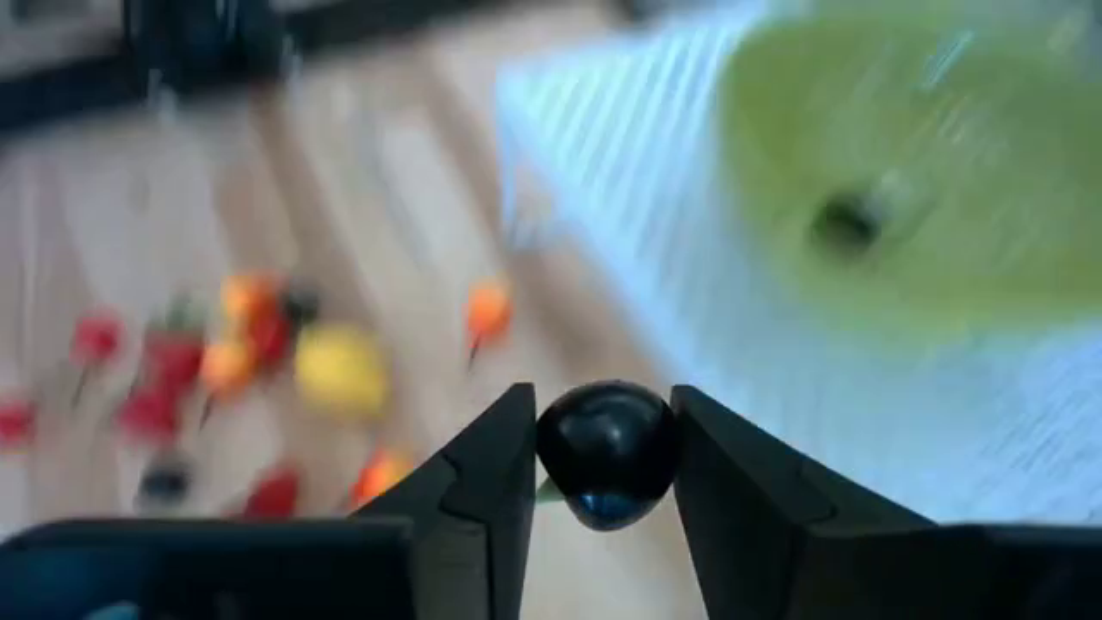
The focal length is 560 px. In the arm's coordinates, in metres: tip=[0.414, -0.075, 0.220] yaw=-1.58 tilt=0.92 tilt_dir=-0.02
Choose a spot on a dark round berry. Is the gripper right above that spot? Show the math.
Dark round berry: pixel (601, 452)
Spot straight below the gripper: (605, 407)
Error right in the picture: about -0.003 m
Error up in the picture: about -0.013 m
Picture right, in the arm's axes = (cos(yaw), sin(yaw)) = (cos(-1.58), sin(-1.58)) = (-0.009, -1.000)
Picture up, in the arm's axes = (-sin(yaw), cos(yaw)) = (1.000, -0.009)
Move = error right * picture right + error up * picture up = -0.003 * (-0.009, -1.000) + (-0.013) * (1.000, -0.009) = (-0.013, 0.003) m
Target = tip + move = (0.414, -0.075) + (-0.013, 0.003) = (0.401, -0.072) m
Length of the move = sqrt((-0.013)^2 + 0.003^2) = 0.013 m
Lined up (within 0.02 m)? 0.013 < 0.02, so yes
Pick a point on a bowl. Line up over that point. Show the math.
Bowl: pixel (932, 173)
Spot straight below the gripper: (605, 407)
Error right in the picture: about 0.153 m
Error up in the picture: about 0.134 m
Picture right, in the arm's axes = (cos(yaw), sin(yaw)) = (cos(-1.58), sin(-1.58)) = (-0.009, -1.000)
Picture up, in the arm's axes = (-sin(yaw), cos(yaw)) = (1.000, -0.009)
Move = error right * picture right + error up * picture up = 0.153 * (-0.009, -1.000) + 0.134 * (1.000, -0.009) = (0.133, -0.154) m
Target = tip + move = (0.414, -0.075) + (0.133, -0.154) = (0.547, -0.229) m
Length of the move = sqrt(0.133^2 + (-0.154)^2) = 0.203 m
Lined up before the move (within 0.02 m)? 0.203 >= 0.02, so no
